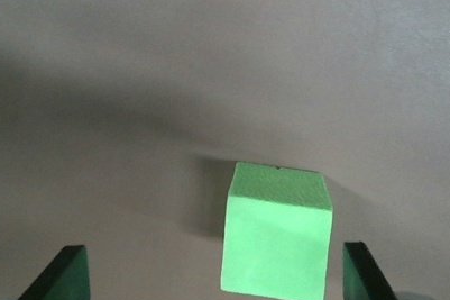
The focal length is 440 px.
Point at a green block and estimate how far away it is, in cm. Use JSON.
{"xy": [278, 218], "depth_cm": 24.3}
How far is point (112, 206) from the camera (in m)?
0.312
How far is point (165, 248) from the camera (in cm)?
31.5
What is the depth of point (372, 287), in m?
0.118
